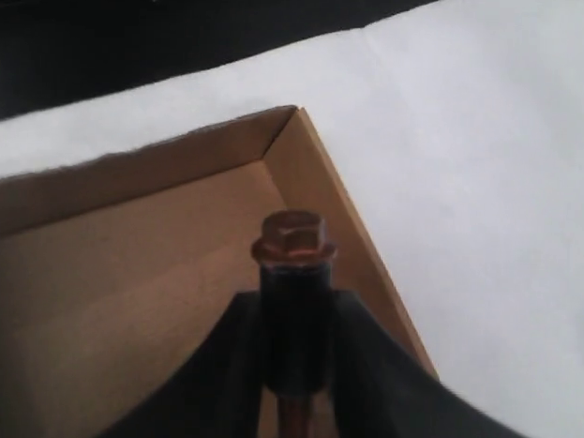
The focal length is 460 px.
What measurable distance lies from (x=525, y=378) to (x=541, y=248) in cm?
7.9

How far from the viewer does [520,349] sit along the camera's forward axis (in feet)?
0.856

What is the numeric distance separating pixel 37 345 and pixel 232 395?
15.3cm

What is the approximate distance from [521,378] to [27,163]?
271 millimetres

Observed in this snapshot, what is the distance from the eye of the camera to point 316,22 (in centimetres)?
29.2

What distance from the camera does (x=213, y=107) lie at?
0.250 meters

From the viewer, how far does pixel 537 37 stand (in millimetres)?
348

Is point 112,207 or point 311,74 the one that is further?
point 311,74

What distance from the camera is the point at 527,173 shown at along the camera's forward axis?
0.303m

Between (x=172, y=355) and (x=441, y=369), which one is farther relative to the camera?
(x=441, y=369)

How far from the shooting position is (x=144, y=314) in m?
0.209

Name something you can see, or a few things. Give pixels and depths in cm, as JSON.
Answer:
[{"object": "box wall", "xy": [318, 180], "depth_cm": 21.4}, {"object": "black sleeve", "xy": [294, 321], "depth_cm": 10.1}, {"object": "copper bolt", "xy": [292, 238], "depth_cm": 9.7}]

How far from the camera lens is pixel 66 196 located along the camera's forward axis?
194 millimetres

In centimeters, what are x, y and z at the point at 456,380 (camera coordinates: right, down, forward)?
(8.4, 8.2, 24.4)

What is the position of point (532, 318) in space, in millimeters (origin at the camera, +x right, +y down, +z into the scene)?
(137, 56, 270)

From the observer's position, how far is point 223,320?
10.2 centimetres

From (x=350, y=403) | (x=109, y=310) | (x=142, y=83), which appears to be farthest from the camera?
(x=142, y=83)
